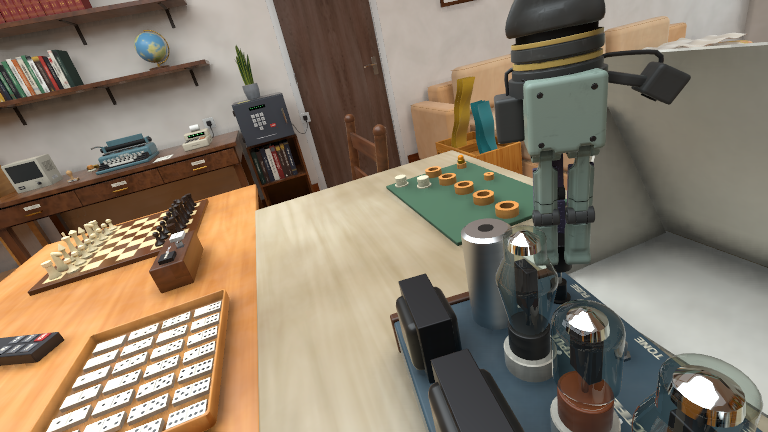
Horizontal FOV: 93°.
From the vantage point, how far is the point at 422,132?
3.375 m

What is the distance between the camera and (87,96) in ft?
8.839

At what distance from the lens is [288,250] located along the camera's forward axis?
0.716 m

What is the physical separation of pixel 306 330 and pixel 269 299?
4.62 inches

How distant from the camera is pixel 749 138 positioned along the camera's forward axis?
0.306 m

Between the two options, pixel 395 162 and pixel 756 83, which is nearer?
pixel 756 83

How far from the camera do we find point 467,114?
2.633m

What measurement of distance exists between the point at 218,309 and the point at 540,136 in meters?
0.627

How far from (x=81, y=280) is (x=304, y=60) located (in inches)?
103.15

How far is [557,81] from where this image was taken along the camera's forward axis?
0.249 m

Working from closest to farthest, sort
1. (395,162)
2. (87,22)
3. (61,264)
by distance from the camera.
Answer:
(61,264) → (87,22) → (395,162)

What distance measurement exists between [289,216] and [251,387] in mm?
454

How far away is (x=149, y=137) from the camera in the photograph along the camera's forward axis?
104.62 inches

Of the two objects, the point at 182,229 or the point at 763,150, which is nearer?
the point at 763,150

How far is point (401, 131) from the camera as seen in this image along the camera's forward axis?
11.712ft

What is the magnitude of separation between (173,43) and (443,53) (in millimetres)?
2279

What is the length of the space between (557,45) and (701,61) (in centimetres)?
13.7

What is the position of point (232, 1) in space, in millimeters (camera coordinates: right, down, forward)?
(-1161, -1644, 2785)

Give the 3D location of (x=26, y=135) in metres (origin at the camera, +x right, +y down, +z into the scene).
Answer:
(-2.612, -0.588, 2.656)

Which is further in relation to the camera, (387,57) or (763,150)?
(387,57)

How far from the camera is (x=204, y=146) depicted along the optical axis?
8.462 feet

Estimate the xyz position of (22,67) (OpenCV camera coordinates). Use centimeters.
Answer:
(-235.5, -96.7, 236.8)

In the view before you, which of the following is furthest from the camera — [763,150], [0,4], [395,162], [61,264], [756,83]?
[395,162]
